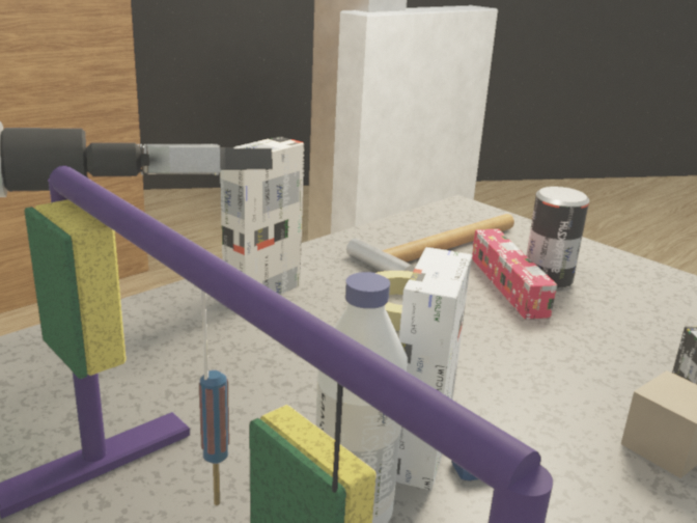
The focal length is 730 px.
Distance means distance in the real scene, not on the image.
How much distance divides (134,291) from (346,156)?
3.323 feet

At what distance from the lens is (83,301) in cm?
45.9

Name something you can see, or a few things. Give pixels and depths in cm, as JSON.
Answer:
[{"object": "sponge", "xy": [76, 286], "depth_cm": 45.2}, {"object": "box", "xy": [431, 346], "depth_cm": 54.2}, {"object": "screwdriver", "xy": [214, 423], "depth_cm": 41.4}]

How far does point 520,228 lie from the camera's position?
3.775 feet

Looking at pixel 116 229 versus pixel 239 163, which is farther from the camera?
pixel 239 163

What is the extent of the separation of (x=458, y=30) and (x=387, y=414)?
2.338 m

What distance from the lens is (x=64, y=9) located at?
2.357 metres

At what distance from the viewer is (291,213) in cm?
87.0

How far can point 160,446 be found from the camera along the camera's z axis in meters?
0.620

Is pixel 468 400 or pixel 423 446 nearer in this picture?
pixel 423 446

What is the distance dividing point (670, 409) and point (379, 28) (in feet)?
5.803

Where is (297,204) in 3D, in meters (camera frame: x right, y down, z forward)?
(-0.062, -0.068, 0.873)

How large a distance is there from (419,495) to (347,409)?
137 millimetres

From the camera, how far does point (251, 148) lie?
2.282ft

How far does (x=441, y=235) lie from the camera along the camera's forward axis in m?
1.041

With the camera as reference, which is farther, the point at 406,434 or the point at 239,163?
the point at 239,163

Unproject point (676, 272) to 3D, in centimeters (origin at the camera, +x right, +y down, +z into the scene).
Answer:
(46.1, 1.5, 102.5)

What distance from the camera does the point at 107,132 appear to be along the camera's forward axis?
2599 mm
